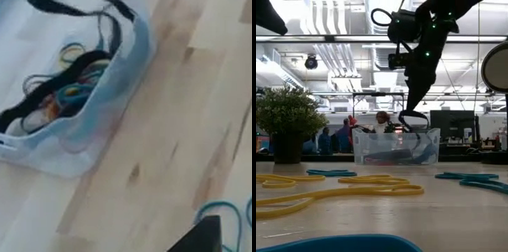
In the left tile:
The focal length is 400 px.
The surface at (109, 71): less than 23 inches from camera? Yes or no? Yes.
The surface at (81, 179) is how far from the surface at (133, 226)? Approximately 2.9 inches.
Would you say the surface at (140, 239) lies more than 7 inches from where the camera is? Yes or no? Yes.
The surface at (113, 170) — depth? Approximately 14.7 inches.
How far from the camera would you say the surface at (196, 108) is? Approximately 15.0 inches.
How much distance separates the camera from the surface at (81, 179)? Approximately 15.0 inches.
